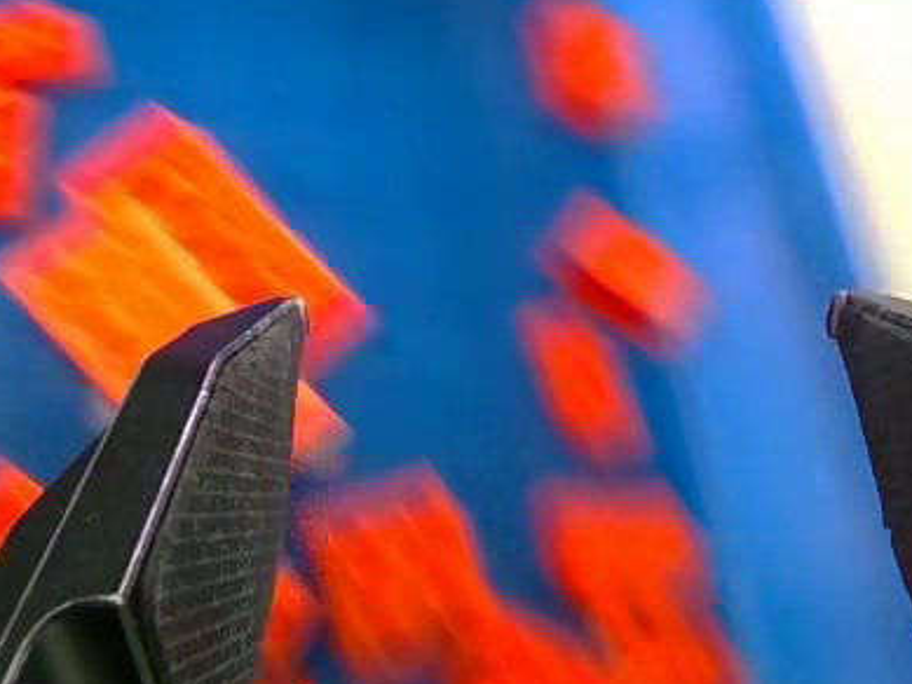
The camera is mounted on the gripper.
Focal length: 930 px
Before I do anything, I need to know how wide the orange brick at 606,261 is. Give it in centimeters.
Roughly 2.2 centimeters.

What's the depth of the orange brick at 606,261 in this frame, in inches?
Roughly 8.3 inches.

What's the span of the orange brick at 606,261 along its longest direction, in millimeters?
Roughly 38 millimeters.

